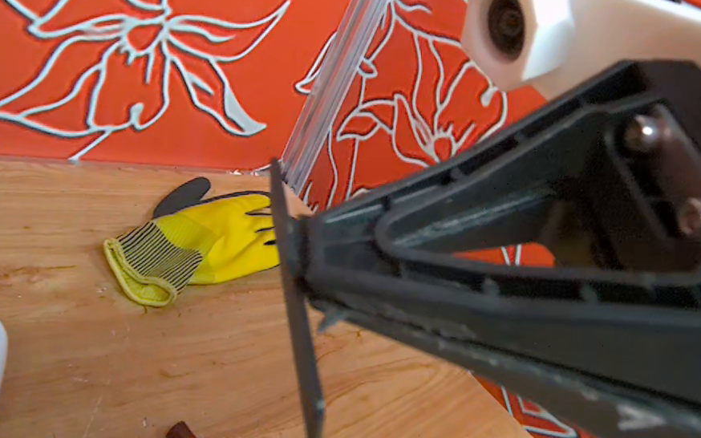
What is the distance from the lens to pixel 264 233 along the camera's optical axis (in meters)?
0.57

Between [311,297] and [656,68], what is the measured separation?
93 mm

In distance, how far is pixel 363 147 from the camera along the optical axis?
2.477 feet

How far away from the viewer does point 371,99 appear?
0.75 metres

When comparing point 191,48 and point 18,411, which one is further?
point 191,48

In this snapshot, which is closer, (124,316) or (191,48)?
(124,316)

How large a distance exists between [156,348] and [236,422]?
7.8cm

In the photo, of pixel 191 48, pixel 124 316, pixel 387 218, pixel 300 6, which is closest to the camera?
pixel 387 218

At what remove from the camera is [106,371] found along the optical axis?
1.214 ft

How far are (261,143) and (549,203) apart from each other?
2.181 ft

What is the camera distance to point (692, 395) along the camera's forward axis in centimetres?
9.7

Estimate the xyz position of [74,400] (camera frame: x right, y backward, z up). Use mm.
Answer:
(-166, -342, -101)

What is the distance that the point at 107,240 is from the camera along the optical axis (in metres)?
0.44

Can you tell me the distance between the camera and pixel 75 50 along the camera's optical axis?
1.744 ft

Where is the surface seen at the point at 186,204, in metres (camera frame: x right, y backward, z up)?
(-0.162, -0.548, 0.016)

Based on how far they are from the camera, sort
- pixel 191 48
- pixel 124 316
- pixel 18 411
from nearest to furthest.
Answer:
pixel 18 411, pixel 124 316, pixel 191 48

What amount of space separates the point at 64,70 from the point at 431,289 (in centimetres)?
54.6

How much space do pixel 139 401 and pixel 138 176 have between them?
289 mm

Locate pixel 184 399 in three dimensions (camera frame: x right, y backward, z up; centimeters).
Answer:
(-11.1, -38.0, -11.3)

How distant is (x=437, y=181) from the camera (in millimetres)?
121

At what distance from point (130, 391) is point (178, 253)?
0.13 m

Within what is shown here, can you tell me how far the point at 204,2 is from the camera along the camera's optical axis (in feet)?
1.94

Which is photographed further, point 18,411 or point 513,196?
point 18,411
